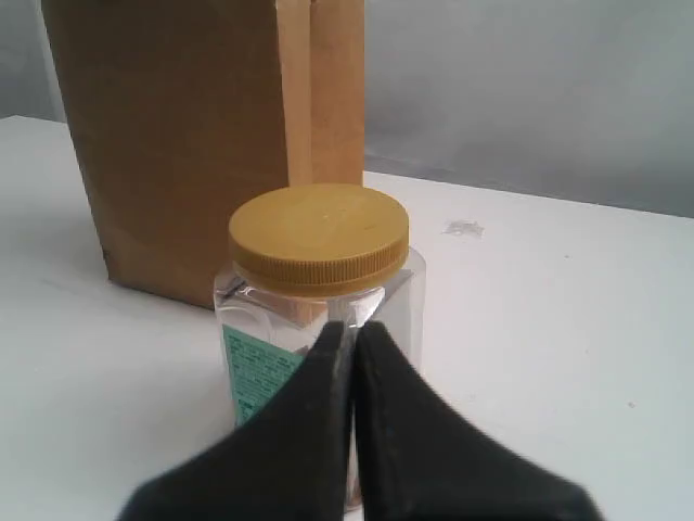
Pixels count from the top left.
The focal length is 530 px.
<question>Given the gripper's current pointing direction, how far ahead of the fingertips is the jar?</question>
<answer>About 0.116 m</answer>
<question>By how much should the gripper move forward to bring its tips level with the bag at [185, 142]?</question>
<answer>About 0.301 m</answer>
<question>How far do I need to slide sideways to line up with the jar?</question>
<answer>0.011 m left</answer>
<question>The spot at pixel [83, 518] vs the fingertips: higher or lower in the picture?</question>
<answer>Lower</answer>
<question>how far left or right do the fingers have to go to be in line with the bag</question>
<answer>0.117 m left</answer>
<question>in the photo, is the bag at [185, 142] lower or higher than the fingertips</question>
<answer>Higher</answer>
